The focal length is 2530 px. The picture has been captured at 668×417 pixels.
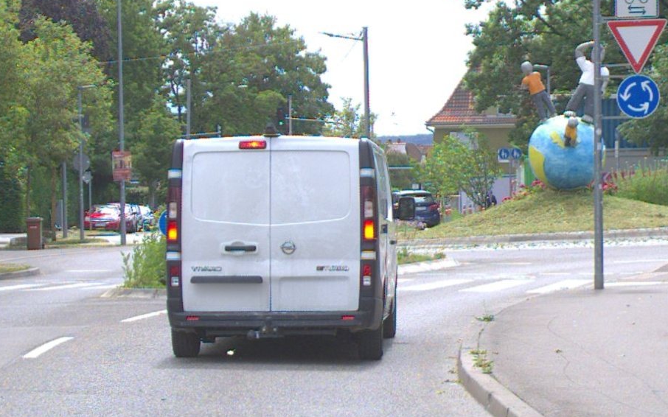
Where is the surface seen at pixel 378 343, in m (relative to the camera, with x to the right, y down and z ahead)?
(0.38, 1.14, 21.44)

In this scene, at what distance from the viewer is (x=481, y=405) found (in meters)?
17.7

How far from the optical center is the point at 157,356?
2246 cm

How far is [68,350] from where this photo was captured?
23.1 meters

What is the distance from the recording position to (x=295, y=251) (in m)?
20.9

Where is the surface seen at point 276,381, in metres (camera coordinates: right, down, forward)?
(-0.45, 1.35, 19.84)

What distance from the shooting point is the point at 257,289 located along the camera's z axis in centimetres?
2094

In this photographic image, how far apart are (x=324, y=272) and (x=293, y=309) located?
39cm

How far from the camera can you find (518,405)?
1656 cm

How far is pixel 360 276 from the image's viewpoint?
68.6 ft

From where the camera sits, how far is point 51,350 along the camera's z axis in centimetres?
2305

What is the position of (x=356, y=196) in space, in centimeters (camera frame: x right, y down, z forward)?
(18, -10, 2096)

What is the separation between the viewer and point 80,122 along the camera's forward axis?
7529cm
